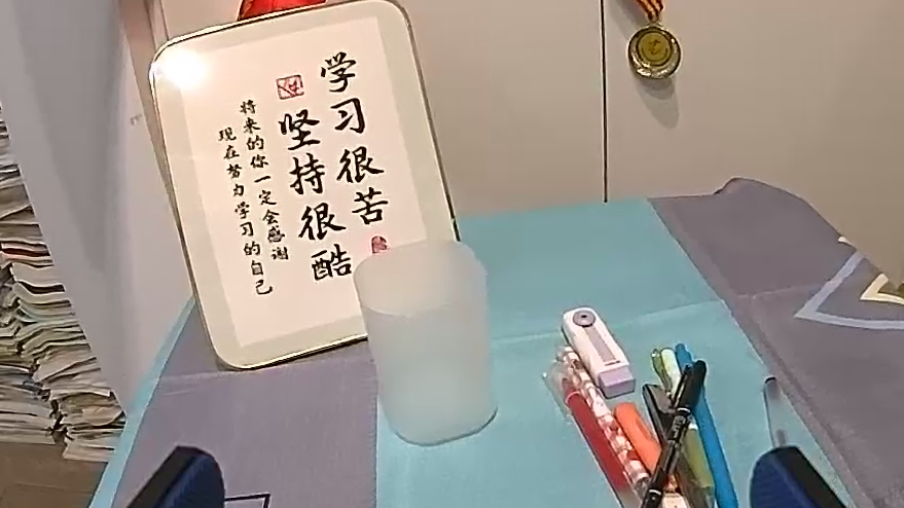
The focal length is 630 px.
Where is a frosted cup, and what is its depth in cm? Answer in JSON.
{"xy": [420, 294], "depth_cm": 31.9}
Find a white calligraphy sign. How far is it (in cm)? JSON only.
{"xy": [299, 141], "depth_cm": 42.0}
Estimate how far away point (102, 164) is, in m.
0.672
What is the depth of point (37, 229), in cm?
81.4
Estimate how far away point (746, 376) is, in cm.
38.1
